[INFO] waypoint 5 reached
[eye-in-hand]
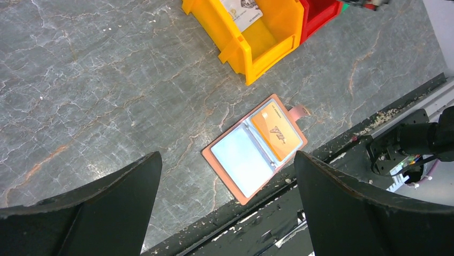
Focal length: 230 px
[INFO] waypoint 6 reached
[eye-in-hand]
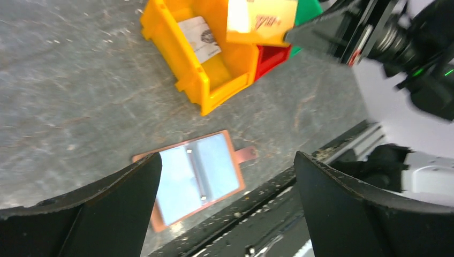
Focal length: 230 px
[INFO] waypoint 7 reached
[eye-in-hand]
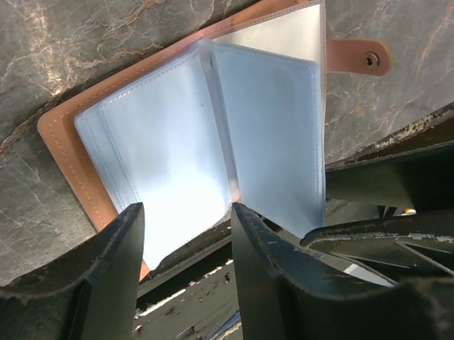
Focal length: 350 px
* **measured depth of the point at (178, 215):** 18.2 cm
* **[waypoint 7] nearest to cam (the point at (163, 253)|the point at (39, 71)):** The point at (39, 71)
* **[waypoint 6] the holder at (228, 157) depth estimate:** 37.9 cm
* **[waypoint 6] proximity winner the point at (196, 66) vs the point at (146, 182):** The point at (146, 182)
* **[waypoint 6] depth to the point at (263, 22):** 28.0 cm
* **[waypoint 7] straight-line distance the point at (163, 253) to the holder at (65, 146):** 7.9 cm
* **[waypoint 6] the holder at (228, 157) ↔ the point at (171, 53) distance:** 18.0 cm
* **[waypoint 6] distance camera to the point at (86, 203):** 7.3 cm
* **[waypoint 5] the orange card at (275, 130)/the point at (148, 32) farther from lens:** The orange card at (275, 130)
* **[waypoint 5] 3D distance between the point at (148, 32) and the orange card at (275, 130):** 24.1 cm
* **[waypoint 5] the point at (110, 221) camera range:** 8.5 cm
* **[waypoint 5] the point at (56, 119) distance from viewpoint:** 27.9 cm
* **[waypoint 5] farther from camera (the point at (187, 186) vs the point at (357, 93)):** The point at (357, 93)
